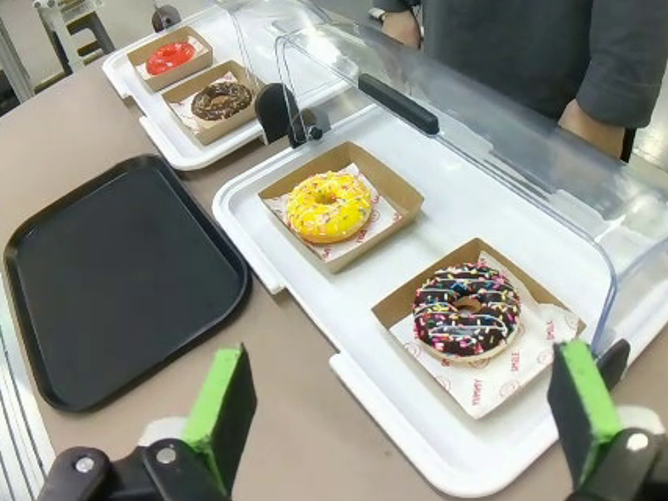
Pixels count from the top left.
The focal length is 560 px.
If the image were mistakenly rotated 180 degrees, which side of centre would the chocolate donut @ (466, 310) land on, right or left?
left

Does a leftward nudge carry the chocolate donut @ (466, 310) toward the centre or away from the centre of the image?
toward the centre

